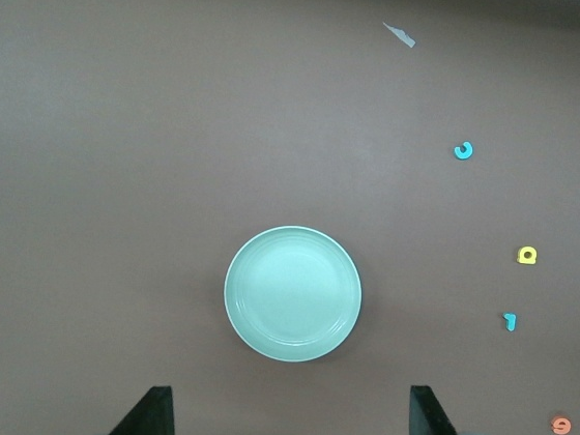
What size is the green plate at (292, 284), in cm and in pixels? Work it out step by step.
Real size ~ 19.8 cm
Edges: (224, 293), (360, 293)
Size in pixels = 360 - 224 = 136 px
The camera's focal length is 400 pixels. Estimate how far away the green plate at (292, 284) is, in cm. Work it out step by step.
Depth = focal length * real size / size in pixels = 400 * 19.8 / 136 = 58.2 cm
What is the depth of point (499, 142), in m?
0.568
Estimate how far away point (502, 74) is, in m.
0.560
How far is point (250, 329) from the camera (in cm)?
59.5
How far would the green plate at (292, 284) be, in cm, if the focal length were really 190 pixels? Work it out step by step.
Depth = focal length * real size / size in pixels = 190 * 19.8 / 136 = 27.7 cm
